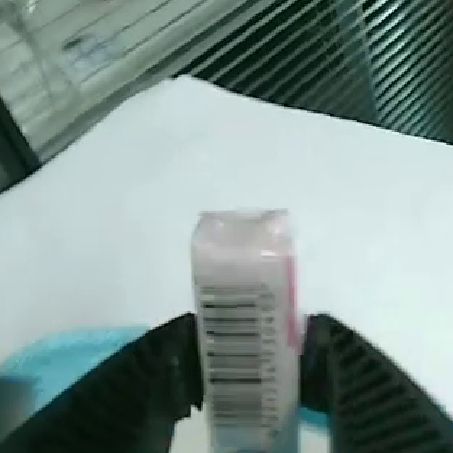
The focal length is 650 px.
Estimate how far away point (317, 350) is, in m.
0.127
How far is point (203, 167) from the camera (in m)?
0.509
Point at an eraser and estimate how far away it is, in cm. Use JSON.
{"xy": [242, 313], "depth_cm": 12.1}
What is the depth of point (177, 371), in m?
0.122
